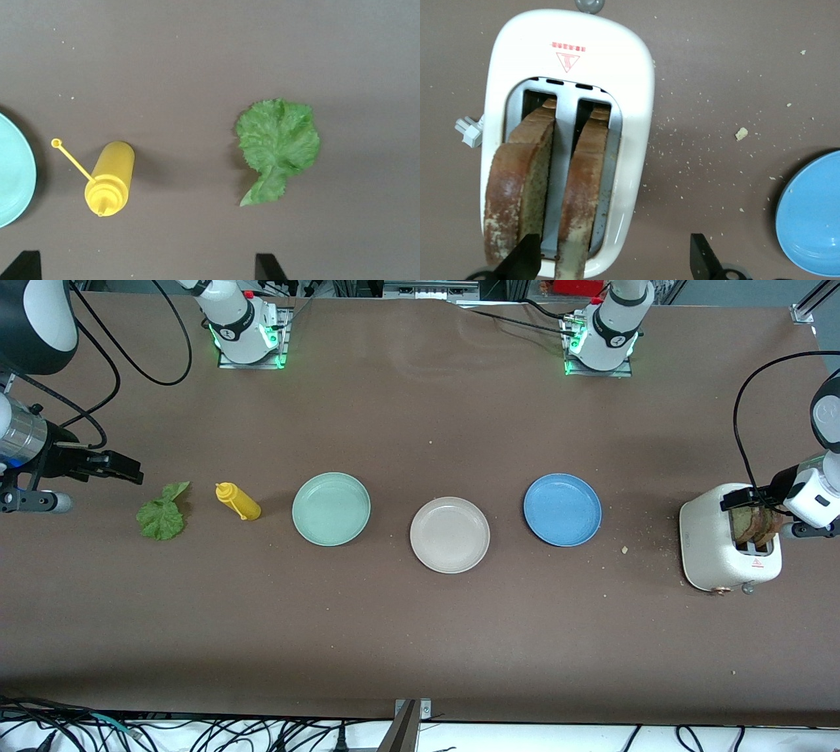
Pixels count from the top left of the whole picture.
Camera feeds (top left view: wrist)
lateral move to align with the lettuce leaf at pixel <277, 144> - right by 16 cm
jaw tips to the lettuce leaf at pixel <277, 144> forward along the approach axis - 35 cm
